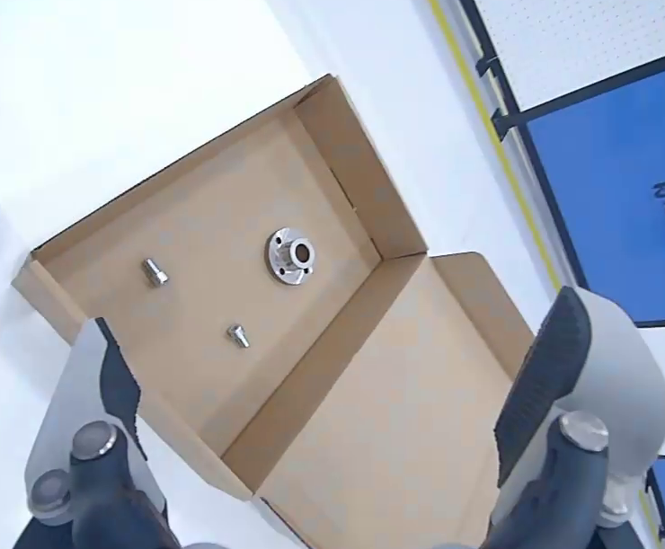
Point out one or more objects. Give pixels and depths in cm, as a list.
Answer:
- flanged hub [290, 251]: 40.2 cm

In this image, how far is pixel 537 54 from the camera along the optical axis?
1654 mm

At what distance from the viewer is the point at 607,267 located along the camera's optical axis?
2125mm

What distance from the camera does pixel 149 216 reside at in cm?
33.9

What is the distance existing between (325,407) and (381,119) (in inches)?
46.96

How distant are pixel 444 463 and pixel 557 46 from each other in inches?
70.04

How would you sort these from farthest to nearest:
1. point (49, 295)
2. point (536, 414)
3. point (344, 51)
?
point (344, 51), point (49, 295), point (536, 414)

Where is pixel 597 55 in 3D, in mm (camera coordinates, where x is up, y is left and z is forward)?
(832, -1011, 1553)

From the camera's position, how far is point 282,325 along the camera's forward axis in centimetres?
40.5

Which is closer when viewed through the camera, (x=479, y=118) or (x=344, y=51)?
(x=344, y=51)

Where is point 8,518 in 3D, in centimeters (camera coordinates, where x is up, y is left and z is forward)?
(-15.1, 19.9, 26.3)

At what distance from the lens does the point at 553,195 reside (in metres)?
2.024

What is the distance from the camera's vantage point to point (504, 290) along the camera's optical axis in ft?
1.460

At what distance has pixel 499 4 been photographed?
1.608 meters

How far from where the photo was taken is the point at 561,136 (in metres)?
1.845

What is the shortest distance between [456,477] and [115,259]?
0.360 metres

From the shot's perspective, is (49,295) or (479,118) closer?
(49,295)

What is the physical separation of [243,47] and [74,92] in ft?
0.537
